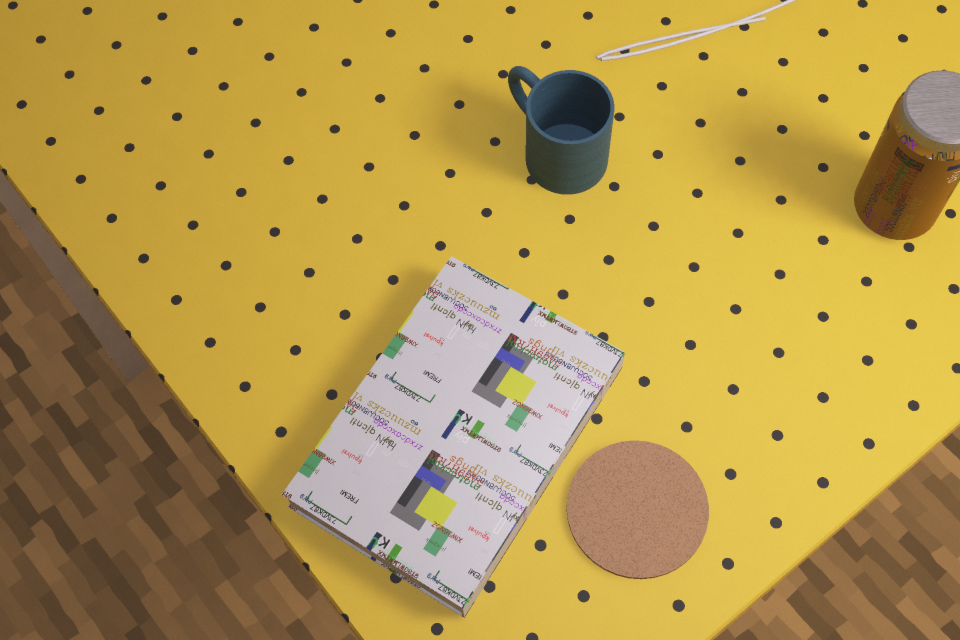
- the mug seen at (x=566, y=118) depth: 1.088 m.
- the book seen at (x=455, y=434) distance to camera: 0.958 m.
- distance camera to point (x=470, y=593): 0.910 m.
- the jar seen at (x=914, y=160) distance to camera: 0.946 m.
